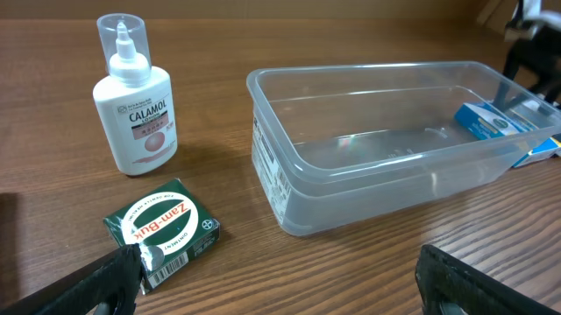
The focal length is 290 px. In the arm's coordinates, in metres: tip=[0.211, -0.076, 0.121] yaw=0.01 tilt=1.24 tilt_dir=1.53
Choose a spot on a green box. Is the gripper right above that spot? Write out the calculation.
Green box: pixel (163, 229)
Spot straight below the gripper: below the picture
Error right in the picture ~ -0.071 m
Error up in the picture ~ 0.068 m
Picture right, in the arm's axes = (cos(yaw), sin(yaw)) = (cos(0.01), sin(0.01)) = (1.000, 0.010)
Picture up, in the arm's axes = (-sin(yaw), cos(yaw)) = (-0.010, 1.000)
Move = error right * picture right + error up * picture up = -0.071 * (1.000, 0.010) + 0.068 * (-0.010, 1.000) = (-0.072, 0.067) m
Target = tip + move = (0.211, -0.076) + (-0.072, 0.067) = (0.139, -0.009) m
Length of the move = sqrt((-0.072)**2 + 0.067**2) = 0.098 m
Lined up (within 0.02 m)? 0.098 >= 0.02, so no
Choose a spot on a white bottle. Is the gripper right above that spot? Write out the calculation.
White bottle: pixel (136, 104)
Spot straight below the gripper: below the picture
Error right in the picture ~ -0.107 m
Error up in the picture ~ 0.141 m
Picture right, in the arm's axes = (cos(yaw), sin(yaw)) = (cos(0.01), sin(0.01)) = (1.000, 0.010)
Picture up, in the arm's axes = (-sin(yaw), cos(yaw)) = (-0.010, 1.000)
Move = error right * picture right + error up * picture up = -0.107 * (1.000, 0.010) + 0.141 * (-0.010, 1.000) = (-0.108, 0.140) m
Target = tip + move = (0.211, -0.076) + (-0.108, 0.140) = (0.103, 0.064) m
Length of the move = sqrt((-0.108)**2 + 0.140**2) = 0.177 m
Lined up (within 0.02 m)? 0.177 >= 0.02, so no
